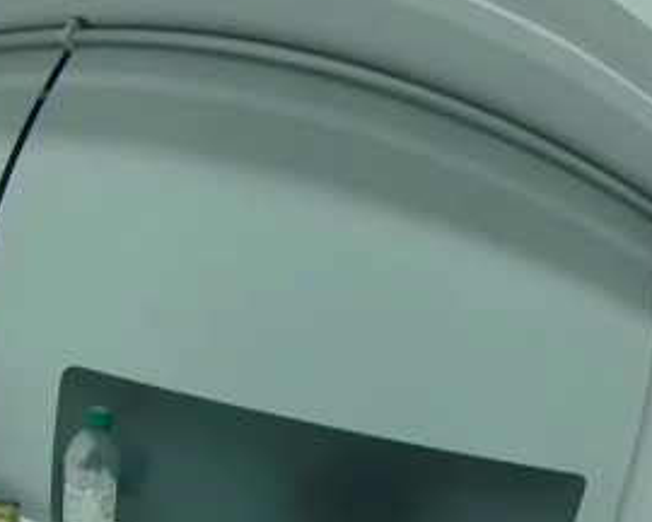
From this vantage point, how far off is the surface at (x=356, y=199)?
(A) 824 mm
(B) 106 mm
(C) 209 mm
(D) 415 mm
A
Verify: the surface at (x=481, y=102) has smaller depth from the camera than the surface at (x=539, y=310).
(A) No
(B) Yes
A
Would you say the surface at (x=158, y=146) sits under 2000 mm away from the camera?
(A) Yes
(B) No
A
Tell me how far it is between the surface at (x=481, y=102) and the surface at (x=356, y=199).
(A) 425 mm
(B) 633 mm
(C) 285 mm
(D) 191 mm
A
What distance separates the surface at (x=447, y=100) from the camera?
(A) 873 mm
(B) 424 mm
A
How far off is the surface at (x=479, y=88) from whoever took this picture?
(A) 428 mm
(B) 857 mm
B
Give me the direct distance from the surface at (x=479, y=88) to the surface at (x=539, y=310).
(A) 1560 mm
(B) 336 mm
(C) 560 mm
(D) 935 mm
C
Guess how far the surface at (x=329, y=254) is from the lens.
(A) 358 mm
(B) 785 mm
B
